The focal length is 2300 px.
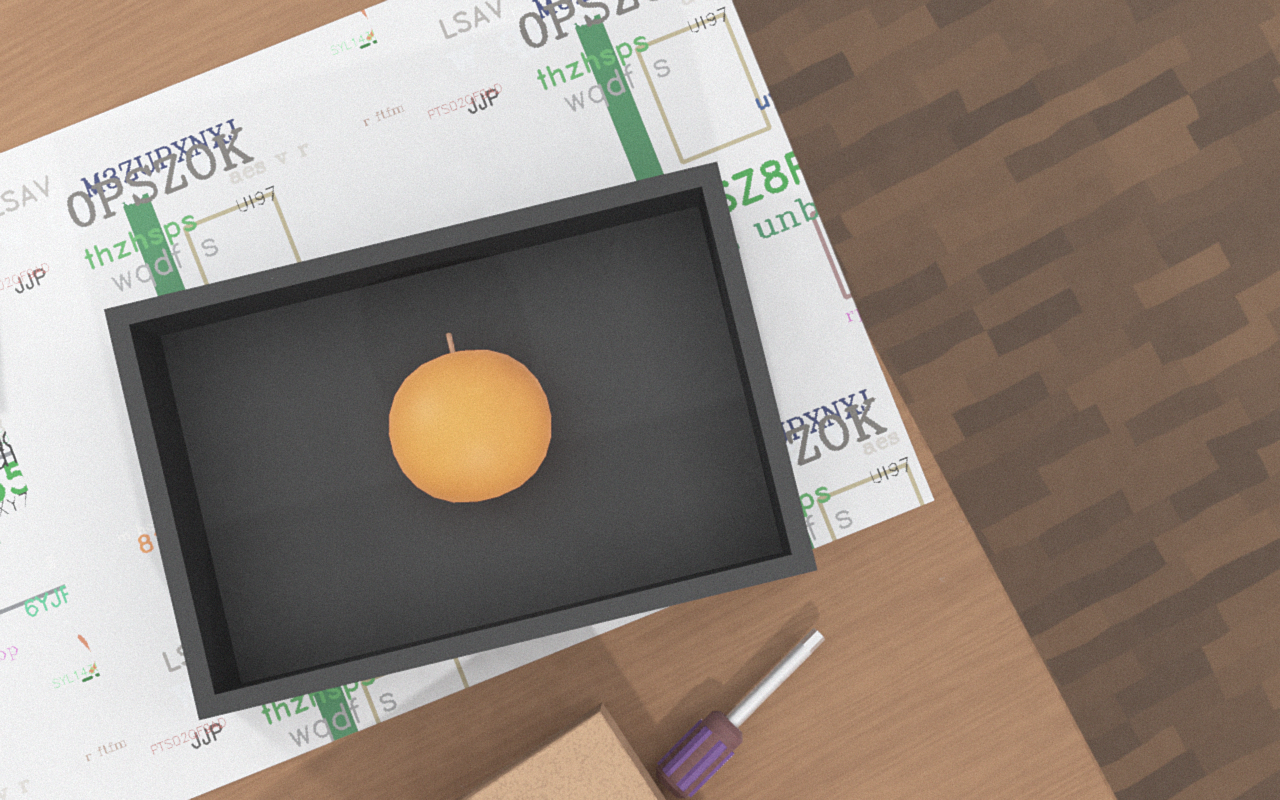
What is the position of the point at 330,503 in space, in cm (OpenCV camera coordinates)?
(-15.6, 5.2, 116.2)

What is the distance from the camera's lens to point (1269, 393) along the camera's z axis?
2.027 m

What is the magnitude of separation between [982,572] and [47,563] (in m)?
0.472

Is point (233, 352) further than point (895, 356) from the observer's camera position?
No

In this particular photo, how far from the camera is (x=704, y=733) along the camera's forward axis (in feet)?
3.734

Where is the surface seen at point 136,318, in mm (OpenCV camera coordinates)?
(-239, -39, 1094)

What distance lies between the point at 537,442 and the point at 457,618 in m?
0.113

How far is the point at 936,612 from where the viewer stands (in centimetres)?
116.2

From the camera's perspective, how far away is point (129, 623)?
1162 mm

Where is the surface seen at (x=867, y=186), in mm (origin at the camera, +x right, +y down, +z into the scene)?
(201, -189, 2036)

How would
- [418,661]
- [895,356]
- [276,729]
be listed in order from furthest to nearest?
1. [895,356]
2. [276,729]
3. [418,661]

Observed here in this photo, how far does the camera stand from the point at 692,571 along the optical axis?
1.160 meters

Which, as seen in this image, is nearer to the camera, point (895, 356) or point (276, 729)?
point (276, 729)

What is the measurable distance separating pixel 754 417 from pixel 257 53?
316 millimetres

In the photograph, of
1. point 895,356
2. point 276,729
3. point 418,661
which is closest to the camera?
point 418,661

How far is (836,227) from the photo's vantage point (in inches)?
80.11

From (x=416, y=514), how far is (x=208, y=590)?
0.110 metres

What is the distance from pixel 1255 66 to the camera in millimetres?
2041

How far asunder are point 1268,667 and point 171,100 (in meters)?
1.216

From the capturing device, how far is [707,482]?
1.162m

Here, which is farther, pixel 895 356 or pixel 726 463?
pixel 895 356

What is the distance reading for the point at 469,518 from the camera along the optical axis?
116.1 cm

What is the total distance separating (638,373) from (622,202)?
106 mm
